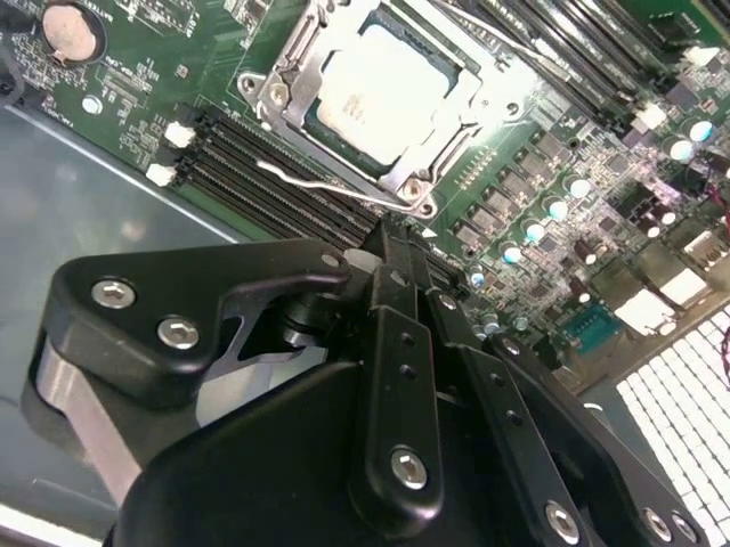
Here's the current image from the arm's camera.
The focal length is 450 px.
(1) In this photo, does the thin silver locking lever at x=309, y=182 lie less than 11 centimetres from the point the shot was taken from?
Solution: Nope
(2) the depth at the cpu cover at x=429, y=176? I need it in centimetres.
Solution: 20.0 centimetres
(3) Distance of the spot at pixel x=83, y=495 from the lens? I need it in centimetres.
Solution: 9.9 centimetres
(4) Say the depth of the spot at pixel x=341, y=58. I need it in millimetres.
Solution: 173 millimetres
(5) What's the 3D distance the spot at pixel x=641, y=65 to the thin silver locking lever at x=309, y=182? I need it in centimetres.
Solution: 14.0 centimetres
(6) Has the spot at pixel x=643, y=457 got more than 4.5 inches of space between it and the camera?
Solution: Yep
